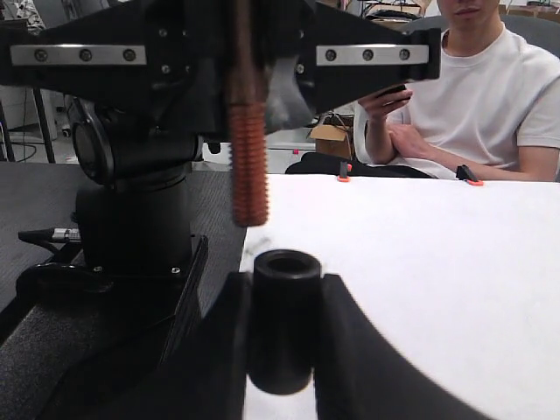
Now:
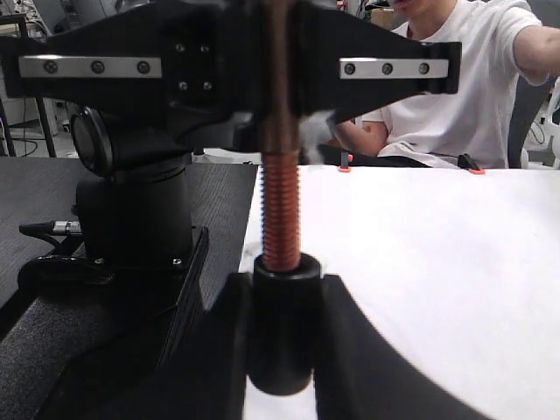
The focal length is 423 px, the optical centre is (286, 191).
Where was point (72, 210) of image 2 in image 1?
[71, 217]
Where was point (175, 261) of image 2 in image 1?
[174, 270]
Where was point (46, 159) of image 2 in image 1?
[45, 165]
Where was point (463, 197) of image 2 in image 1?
[462, 207]
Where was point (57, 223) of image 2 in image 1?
[56, 230]
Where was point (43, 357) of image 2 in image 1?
[40, 365]
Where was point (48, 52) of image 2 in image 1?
moved
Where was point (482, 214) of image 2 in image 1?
[481, 225]
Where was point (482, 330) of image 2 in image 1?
[481, 342]
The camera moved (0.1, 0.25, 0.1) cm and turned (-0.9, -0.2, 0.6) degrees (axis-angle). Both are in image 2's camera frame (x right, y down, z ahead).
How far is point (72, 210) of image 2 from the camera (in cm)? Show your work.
Same point in image 1: (71, 217)
Lens distortion: small
Without the rotation = (71, 217) rotated by (0.9, 0.2, -0.6) degrees = (73, 213)
Parallax in y = 213 - 210 = 3 px, too small to triangulate
Estimated depth ≈ 51.3 cm
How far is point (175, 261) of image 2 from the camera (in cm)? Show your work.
Same point in image 1: (174, 270)
Lens distortion: small
Without the rotation = (174, 270) rotated by (0.9, 0.2, -0.6) degrees = (177, 264)
Parallax in y = 264 - 261 = 3 px, too small to triangulate
Estimated depth ≈ 38.9 cm
